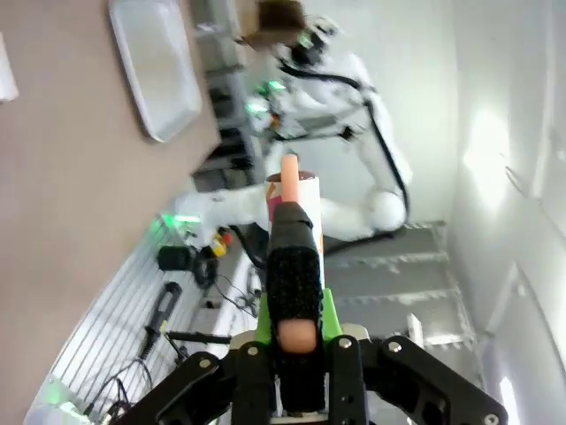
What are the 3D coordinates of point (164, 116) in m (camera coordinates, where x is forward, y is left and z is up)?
(0.737, 0.314, 0.285)

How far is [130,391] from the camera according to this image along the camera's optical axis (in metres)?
0.681

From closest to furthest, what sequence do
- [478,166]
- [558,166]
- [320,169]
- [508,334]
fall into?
[558,166]
[508,334]
[478,166]
[320,169]

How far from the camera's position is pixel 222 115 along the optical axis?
6.481ft

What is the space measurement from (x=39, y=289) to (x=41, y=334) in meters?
0.066

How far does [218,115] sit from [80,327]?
1696 mm

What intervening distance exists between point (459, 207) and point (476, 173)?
2.166 ft

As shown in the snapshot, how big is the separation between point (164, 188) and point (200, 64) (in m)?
0.483

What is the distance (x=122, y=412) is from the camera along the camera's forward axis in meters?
0.630

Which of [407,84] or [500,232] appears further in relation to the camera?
[407,84]

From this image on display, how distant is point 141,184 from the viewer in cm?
63.4

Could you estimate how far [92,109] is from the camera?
477 millimetres

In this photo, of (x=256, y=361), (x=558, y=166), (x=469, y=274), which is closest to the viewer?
(x=256, y=361)

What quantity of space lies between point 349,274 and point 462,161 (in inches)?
72.09

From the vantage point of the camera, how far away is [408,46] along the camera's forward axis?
9.690 ft

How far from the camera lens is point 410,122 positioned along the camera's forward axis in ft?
11.119

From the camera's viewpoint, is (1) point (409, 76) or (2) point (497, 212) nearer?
(2) point (497, 212)

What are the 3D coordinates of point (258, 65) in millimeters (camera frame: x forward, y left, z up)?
(2092, 215, 1177)

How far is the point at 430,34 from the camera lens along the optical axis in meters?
2.821

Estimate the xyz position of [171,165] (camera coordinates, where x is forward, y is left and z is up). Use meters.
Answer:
(0.760, 0.296, 0.161)

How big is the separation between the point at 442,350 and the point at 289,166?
3104mm

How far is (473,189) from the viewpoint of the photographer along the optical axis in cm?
289.8

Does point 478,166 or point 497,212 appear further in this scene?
point 478,166
